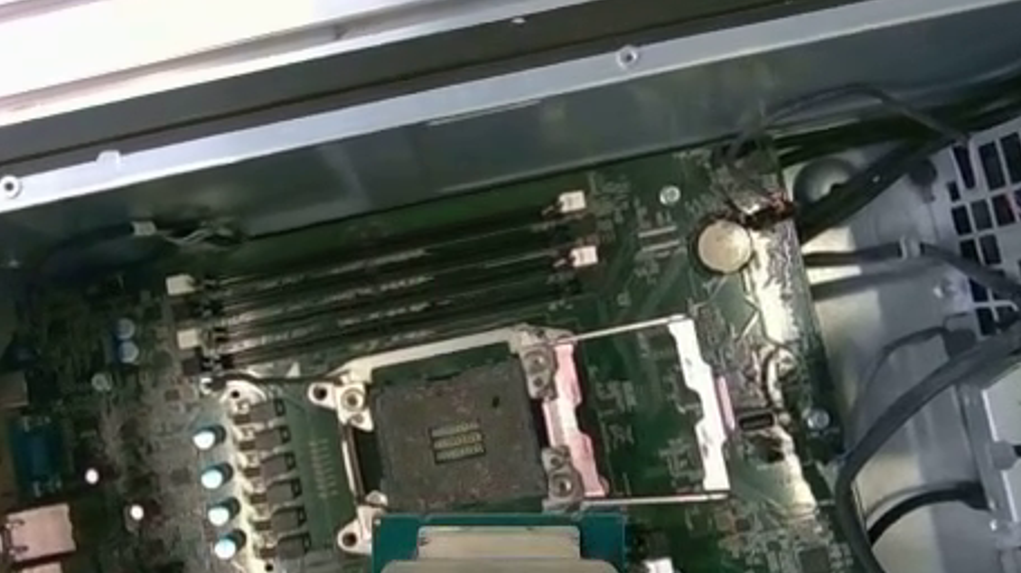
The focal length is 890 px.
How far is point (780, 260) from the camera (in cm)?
33.7
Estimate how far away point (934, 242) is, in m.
0.35
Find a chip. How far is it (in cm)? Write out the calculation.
Pixel: (460, 446)
Endpoints: (378, 448), (536, 427)
Size in pixels = sqrt((536 - 378)^2 + (448 - 427)^2) = 159 px
Physical size ≈ 5.9 cm
Distance = focal length * physical size / size in pixels = 890 * 5.9 / 159 = 33.0 cm
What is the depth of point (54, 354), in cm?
33.9
